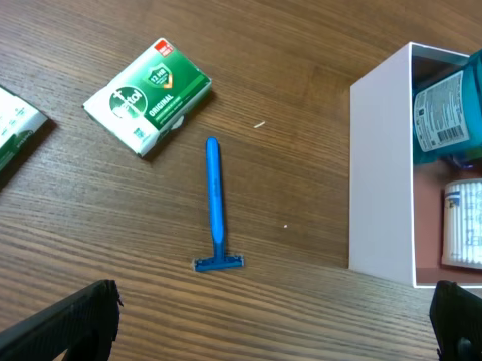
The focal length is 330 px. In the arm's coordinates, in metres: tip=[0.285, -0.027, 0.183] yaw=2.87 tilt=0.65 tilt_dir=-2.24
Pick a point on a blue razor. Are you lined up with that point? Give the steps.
Blue razor: pixel (219, 262)
Going straight down, the gripper lands at: (211, 250)
Offset right in the picture: about 0.007 m
Offset up in the picture: about -0.010 m
Picture right, in the arm's axes = (cos(yaw), sin(yaw)) = (cos(2.87), sin(2.87)) = (-0.963, 0.268)
Picture up, in the arm's axes = (-sin(yaw), cos(yaw)) = (-0.268, -0.963)
Move = offset right * picture right + offset up * picture up = 0.007 * (-0.963, 0.268) + (-0.010) * (-0.268, -0.963) = (-0.004, 0.012) m
New position = tip + move = (0.285, -0.027) + (-0.004, 0.012) = (0.281, -0.015) m
Length of the move = sqrt((-0.004)^2 + 0.012^2) = 0.013 m
Lined up (within 0.02 m)? 0.013 < 0.02, so yes
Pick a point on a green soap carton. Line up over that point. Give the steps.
Green soap carton: pixel (141, 105)
Going straight down, the gripper lands at: (211, 250)
Offset right in the picture: about -0.061 m
Offset up in the picture: about 0.114 m
Picture right, in the arm's axes = (cos(yaw), sin(yaw)) = (cos(2.87), sin(2.87)) = (-0.963, 0.268)
Picture up, in the arm's axes = (-sin(yaw), cos(yaw)) = (-0.268, -0.963)
Move = offset right * picture right + offset up * picture up = -0.061 * (-0.963, 0.268) + 0.114 * (-0.268, -0.963) = (0.028, -0.126) m
New position = tip + move = (0.285, -0.027) + (0.028, -0.126) = (0.313, -0.153) m
Length of the move = sqrt(0.028^2 + (-0.126)^2) = 0.129 m
Lined up to begin with (within 0.02 m)? 0.129 >= 0.02, so no
